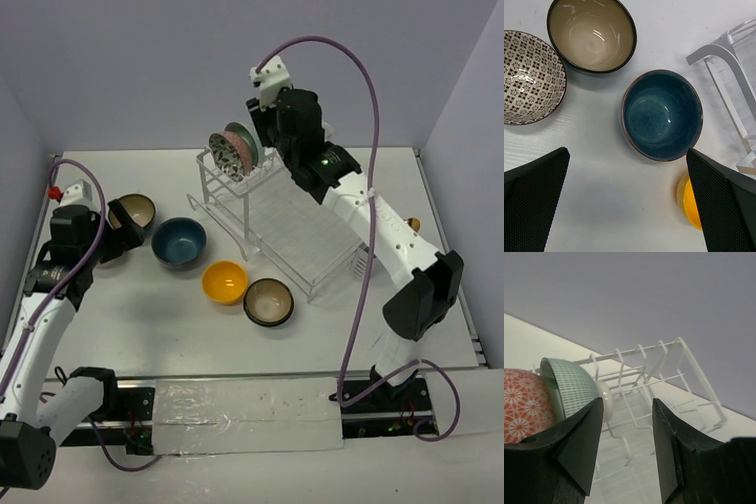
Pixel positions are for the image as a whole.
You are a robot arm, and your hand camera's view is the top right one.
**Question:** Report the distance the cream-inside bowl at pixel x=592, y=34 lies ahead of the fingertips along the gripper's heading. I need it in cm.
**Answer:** 24

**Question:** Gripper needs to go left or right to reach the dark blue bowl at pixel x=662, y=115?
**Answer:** right

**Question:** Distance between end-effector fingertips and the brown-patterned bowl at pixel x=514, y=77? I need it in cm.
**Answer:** 23

